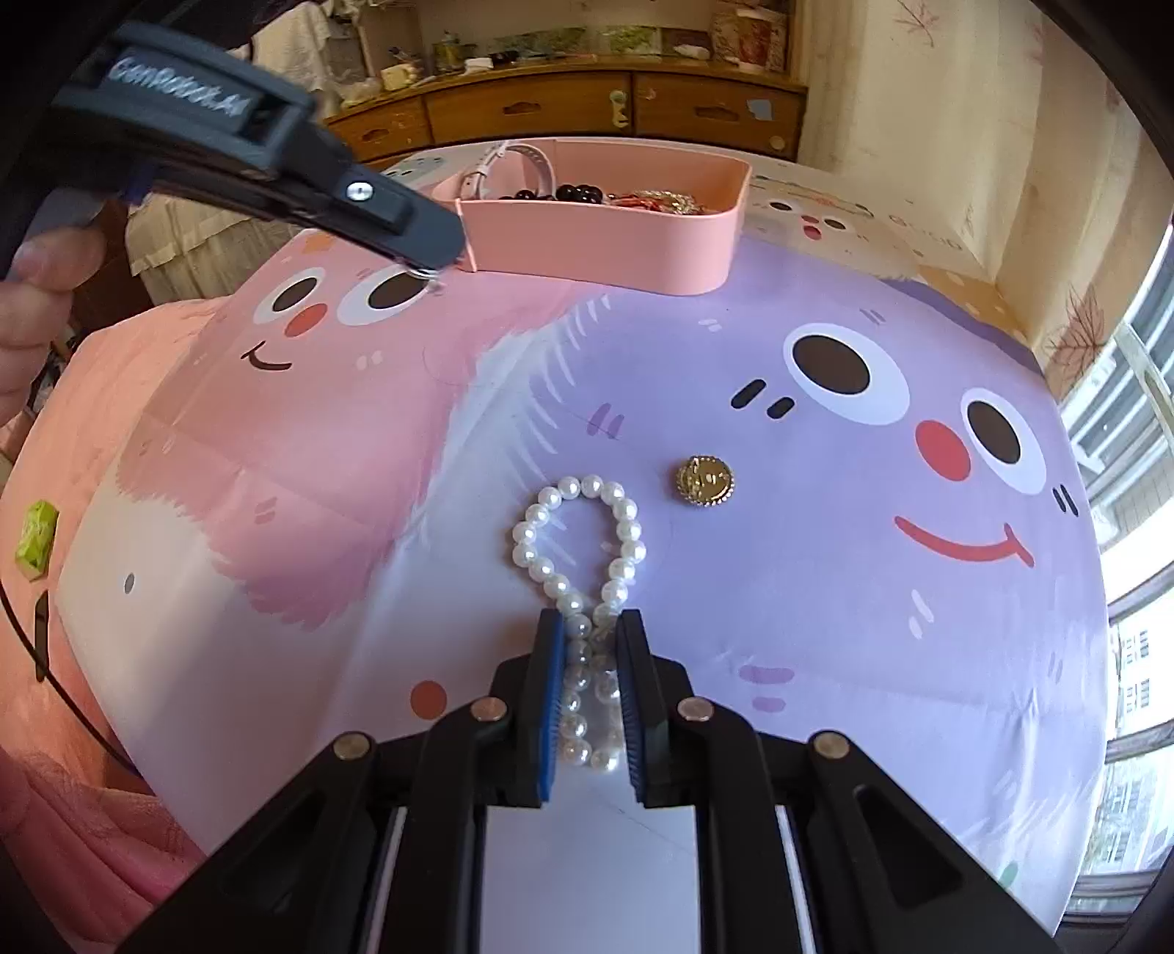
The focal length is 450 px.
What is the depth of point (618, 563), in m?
0.140
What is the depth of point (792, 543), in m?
0.141
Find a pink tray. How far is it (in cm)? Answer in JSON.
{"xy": [602, 243], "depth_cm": 19.5}
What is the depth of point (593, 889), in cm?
9.3
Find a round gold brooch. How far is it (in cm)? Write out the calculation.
Pixel: (704, 481)
Opposite edges: (673, 480), (734, 480)
Apparent size = 734 − 673 = 61 px
Actual size ≈ 2.1 cm
Distance = focal length × actual size / apparent size = 450 × 2.1 / 61 = 15.5 cm
